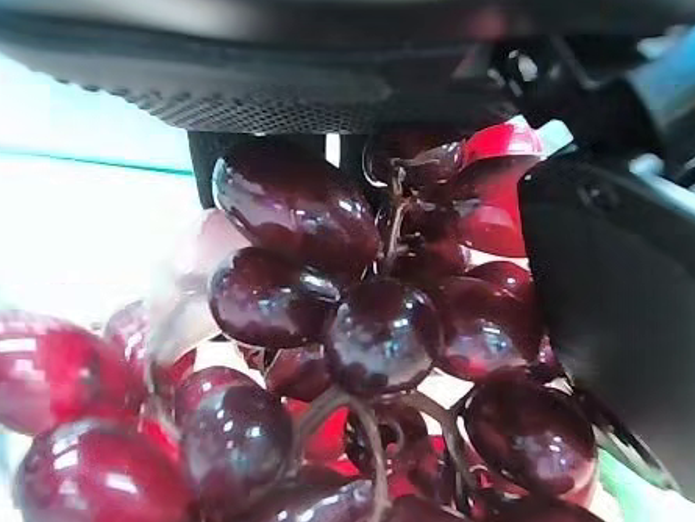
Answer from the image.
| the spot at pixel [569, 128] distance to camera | 0.065 m |
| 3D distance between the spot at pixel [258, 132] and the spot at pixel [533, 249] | 0.052 m |
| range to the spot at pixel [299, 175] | 0.088 m |
